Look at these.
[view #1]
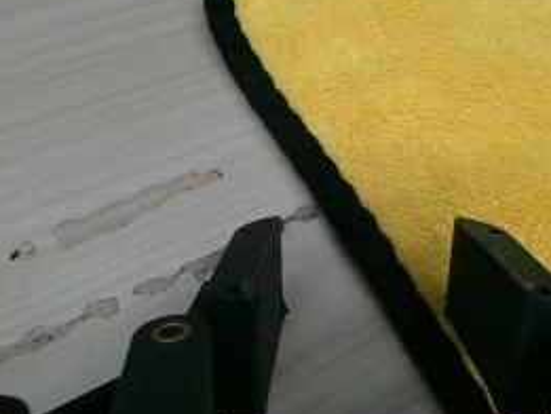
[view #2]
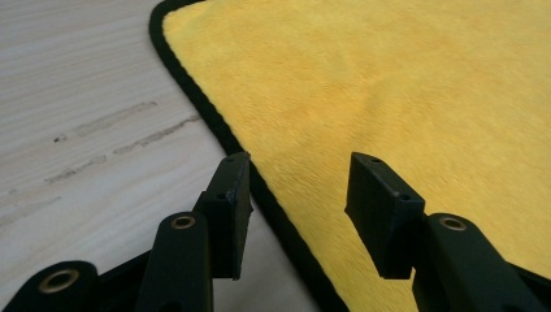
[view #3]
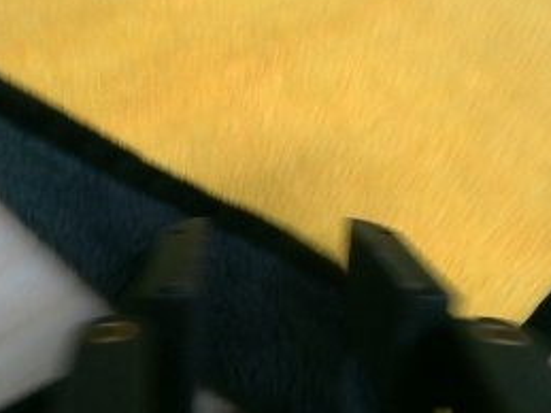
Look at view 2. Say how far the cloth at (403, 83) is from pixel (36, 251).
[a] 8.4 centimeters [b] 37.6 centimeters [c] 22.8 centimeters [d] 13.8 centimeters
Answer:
c
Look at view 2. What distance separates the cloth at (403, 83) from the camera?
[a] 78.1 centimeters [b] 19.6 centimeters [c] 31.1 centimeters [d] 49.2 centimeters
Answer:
b
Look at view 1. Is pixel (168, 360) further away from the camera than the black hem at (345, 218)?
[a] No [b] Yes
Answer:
a
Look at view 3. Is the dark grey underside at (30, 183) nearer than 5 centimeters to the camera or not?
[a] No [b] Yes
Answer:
a
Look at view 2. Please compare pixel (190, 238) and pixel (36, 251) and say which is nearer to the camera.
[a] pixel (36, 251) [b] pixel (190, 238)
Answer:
b
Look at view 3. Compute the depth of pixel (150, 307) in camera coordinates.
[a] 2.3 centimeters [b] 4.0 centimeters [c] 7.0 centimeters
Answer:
c
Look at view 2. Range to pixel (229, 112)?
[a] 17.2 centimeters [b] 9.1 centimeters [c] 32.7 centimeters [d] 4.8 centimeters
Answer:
a
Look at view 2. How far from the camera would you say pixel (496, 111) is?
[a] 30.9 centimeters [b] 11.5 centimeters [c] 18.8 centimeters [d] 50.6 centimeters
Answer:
c
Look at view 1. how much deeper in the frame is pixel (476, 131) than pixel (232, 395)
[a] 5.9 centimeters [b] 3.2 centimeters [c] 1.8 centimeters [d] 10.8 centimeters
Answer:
a
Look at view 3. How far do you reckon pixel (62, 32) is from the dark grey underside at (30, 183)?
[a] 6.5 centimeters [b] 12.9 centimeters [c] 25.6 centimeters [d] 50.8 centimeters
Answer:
a
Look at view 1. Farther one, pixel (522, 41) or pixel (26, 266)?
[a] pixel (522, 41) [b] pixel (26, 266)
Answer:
a
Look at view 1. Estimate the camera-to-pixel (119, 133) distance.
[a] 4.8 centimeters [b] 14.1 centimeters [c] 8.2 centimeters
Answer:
b
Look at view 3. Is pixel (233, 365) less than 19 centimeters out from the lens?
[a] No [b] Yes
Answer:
b
